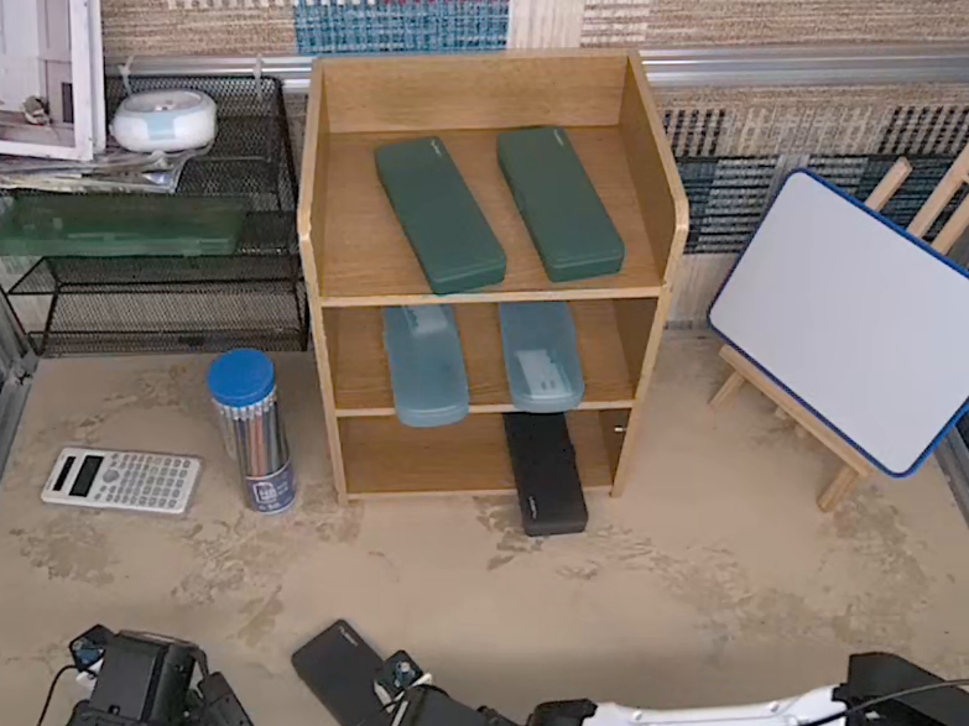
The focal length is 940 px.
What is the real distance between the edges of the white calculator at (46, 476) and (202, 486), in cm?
18.1
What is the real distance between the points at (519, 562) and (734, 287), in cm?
41.4
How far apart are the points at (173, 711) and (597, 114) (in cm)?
70.4
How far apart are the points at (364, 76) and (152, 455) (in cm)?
49.3
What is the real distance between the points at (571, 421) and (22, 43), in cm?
68.4
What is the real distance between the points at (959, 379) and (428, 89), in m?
0.592
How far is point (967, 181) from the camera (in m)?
0.895
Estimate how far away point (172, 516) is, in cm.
106.0
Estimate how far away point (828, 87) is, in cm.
100.5
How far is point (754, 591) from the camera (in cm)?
100.0
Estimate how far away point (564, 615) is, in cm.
99.2
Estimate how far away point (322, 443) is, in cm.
97.5
